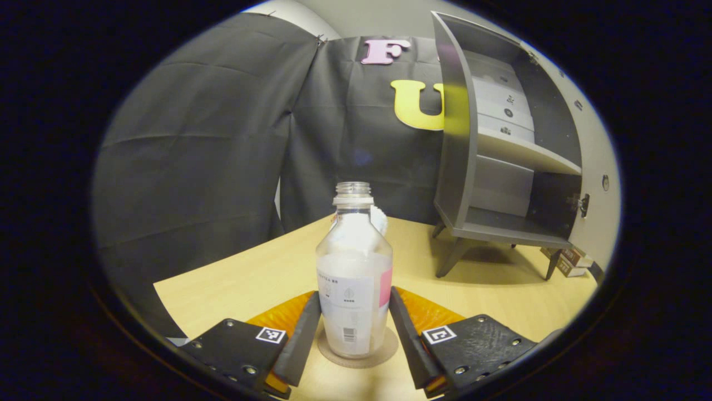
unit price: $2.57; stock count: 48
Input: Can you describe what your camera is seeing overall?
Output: A clear, uncapped bottle with a pale label stands between my two gripper fingers. Behind it are a dark grey cabinet with its door open, black fabric covering the wall, and a pink letter F and a yellow letter U. The view is a round fisheye image with black edges.
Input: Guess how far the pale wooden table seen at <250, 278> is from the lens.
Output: 281 mm
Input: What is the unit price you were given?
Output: The unit price is $2.57.
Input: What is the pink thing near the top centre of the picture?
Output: It is a pink letter F.
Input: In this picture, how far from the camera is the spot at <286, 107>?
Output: 787 mm
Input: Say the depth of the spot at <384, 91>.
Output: 697 mm
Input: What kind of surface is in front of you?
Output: A pale wooden tabletop.
